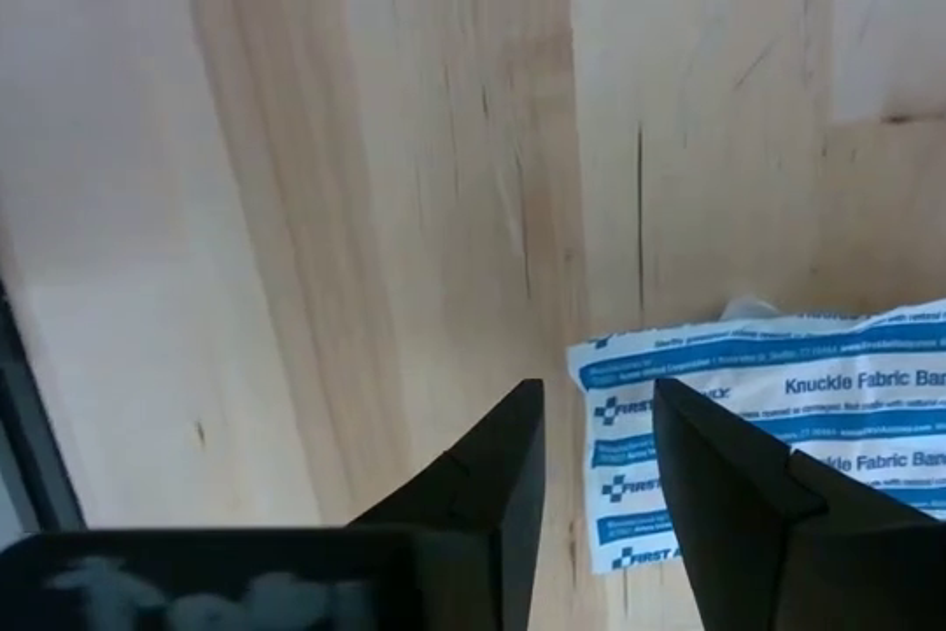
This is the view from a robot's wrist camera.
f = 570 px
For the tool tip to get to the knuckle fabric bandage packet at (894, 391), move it 0.05 meters right, 0.00 meters up and 0.00 meters forward.
